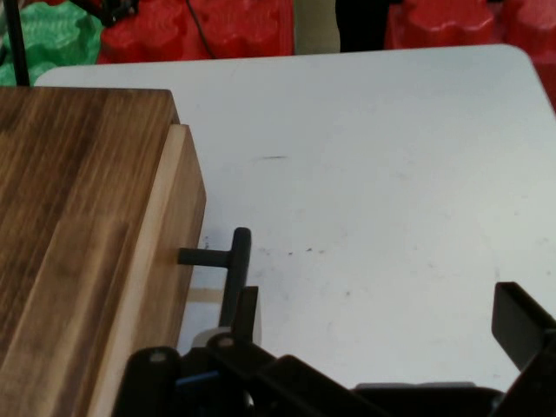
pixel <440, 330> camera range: 0.435 metres
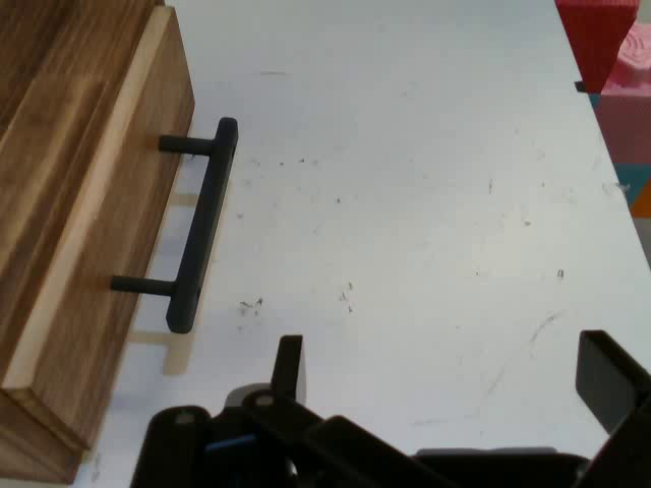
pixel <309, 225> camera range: 0.505 metres
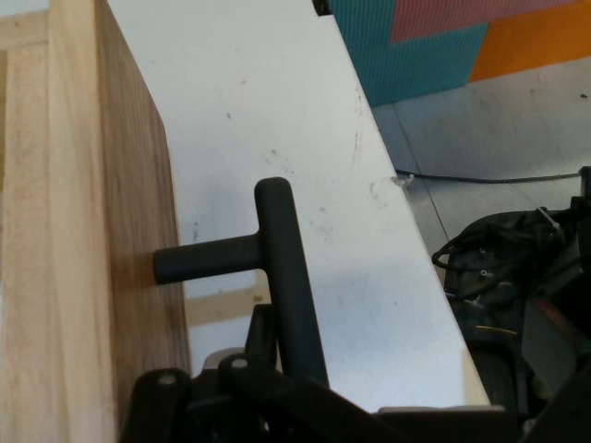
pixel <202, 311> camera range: 0.268 metres
